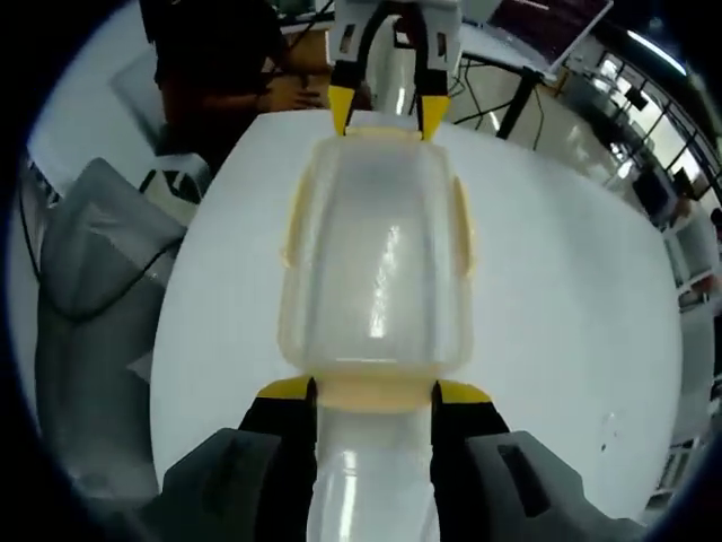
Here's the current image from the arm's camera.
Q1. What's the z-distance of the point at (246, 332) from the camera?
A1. 19.2 cm

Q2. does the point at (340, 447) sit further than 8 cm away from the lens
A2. yes

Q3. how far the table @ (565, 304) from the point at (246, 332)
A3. 34.7 cm

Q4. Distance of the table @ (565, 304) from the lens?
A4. 21.4 cm

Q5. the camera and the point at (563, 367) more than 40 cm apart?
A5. no

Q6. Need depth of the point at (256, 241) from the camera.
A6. 22.6 cm

